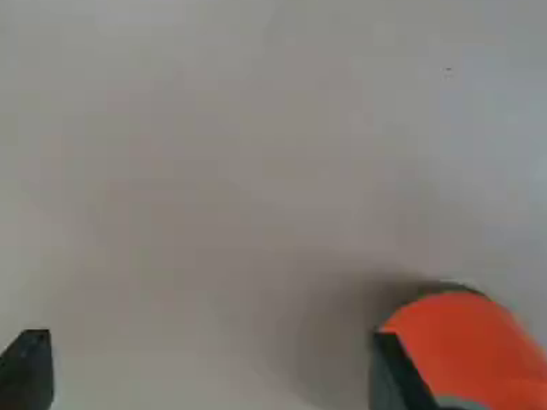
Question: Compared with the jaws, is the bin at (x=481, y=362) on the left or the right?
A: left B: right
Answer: B

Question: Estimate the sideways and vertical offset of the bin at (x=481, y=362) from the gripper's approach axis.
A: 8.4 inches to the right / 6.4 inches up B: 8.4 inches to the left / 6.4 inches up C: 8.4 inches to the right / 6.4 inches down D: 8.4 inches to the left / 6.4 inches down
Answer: C

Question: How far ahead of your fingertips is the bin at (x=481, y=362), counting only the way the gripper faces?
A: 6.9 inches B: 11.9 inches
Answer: B

